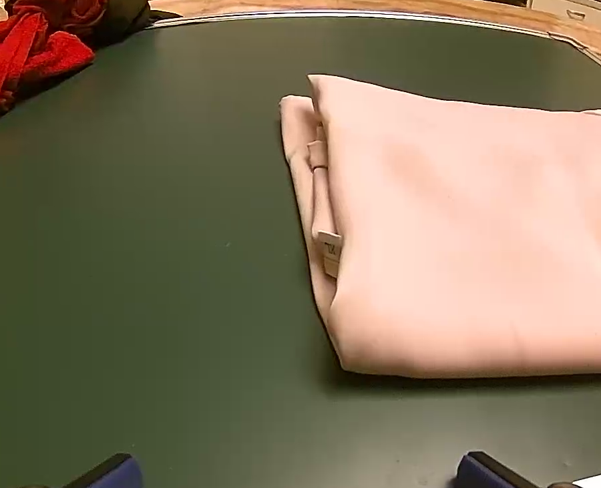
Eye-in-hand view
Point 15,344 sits 7.2in from the camera.
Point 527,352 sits 6.4in from the camera.
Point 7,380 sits 6.7in from the camera.
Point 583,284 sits 7.2in from the camera.
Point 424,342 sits 6.3in from the camera.
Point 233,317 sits 7.6in from the camera.
